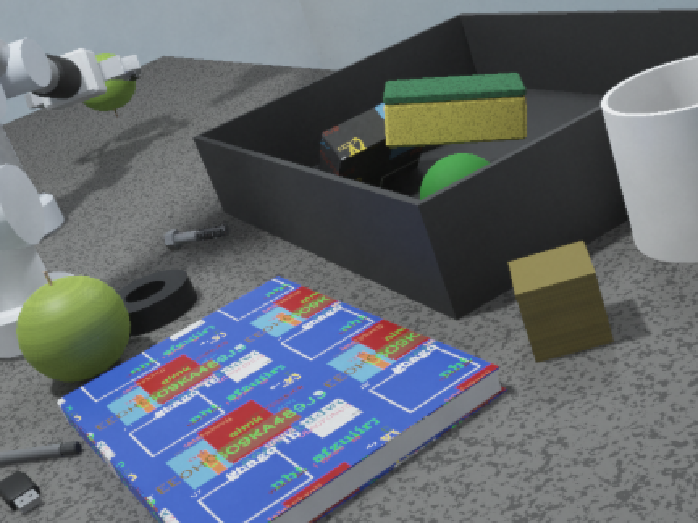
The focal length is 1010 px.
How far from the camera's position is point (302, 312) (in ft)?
2.08

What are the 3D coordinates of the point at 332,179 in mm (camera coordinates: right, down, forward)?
(-11, -53, 656)

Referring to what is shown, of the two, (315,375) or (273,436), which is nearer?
(273,436)

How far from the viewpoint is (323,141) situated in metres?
0.78

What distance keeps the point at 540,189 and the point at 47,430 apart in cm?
34.1

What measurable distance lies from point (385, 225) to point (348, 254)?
8.7 centimetres

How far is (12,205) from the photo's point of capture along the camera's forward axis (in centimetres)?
74.8

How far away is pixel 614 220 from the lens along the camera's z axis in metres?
0.62

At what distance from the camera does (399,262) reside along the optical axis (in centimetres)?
62.1

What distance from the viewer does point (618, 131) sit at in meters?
0.55

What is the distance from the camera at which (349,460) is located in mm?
465

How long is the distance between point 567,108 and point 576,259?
376 millimetres

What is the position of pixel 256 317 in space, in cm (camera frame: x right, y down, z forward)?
(-6.0, 3.6, 65.4)

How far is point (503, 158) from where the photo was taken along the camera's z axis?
58.0cm

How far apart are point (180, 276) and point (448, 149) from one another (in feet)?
0.86
